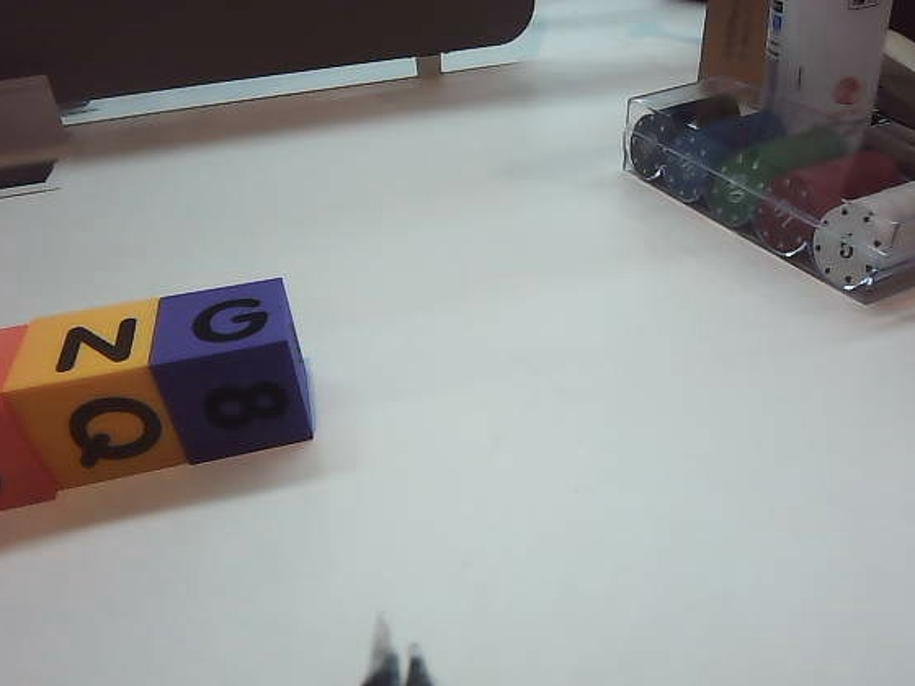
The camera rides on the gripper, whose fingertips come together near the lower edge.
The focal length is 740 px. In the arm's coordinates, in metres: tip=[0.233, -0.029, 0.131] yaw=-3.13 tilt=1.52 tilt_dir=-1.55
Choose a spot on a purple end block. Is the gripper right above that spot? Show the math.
Purple end block: at (234, 368)
Where the gripper would land: below the picture
Offset right in the picture ≈ -0.090 m
Offset up in the picture ≈ 0.177 m
Picture right, in the arm's axes = (cos(yaw), sin(yaw)) = (cos(-3.13), sin(-3.13)) = (-1.000, -0.012)
Picture up, in the arm's axes = (-sin(yaw), cos(yaw)) = (0.012, -1.000)
Move = offset right × picture right + offset up × picture up = -0.090 × (-1.000, -0.012) + 0.177 × (0.012, -1.000) = (0.092, -0.176) m
New position = tip + move = (0.233, -0.029) + (0.092, -0.176) = (0.325, -0.205) m
Distance to move = √(0.092² + (-0.176)²) = 0.199 m
Lined up (within 0.02 m)? 0.199 ≥ 0.02, so no
